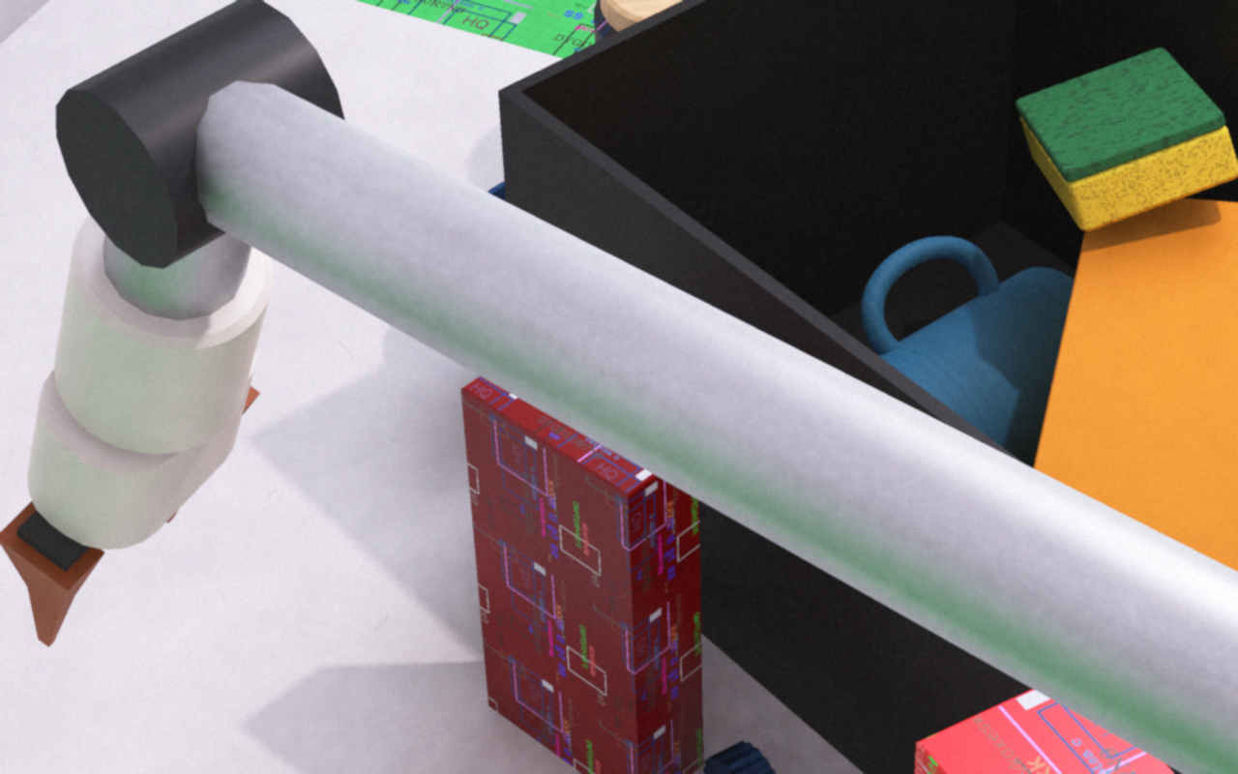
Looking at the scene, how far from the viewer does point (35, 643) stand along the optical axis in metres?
1.33

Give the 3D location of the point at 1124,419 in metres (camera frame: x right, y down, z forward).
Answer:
(0.195, 0.012, 1.183)

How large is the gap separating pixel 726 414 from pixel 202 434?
321 millimetres

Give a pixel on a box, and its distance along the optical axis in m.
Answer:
(584, 592), 1.188 m

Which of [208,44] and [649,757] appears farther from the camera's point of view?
[649,757]

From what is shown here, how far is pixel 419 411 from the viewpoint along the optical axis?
4.715ft

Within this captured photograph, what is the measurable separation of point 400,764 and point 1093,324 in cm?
33.7

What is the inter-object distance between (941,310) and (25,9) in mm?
551

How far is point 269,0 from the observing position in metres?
1.70

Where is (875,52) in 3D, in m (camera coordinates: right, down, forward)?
(0.116, -0.151, 1.390)

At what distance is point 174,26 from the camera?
66.12 inches

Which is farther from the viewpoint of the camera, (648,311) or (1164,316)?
(1164,316)

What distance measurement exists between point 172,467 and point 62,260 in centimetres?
50.5

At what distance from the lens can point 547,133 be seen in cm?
123.5

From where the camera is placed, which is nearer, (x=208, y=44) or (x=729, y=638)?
(x=208, y=44)

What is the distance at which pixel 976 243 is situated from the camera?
4.963 ft

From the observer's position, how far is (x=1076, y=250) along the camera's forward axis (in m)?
1.49

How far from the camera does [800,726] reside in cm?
128.3
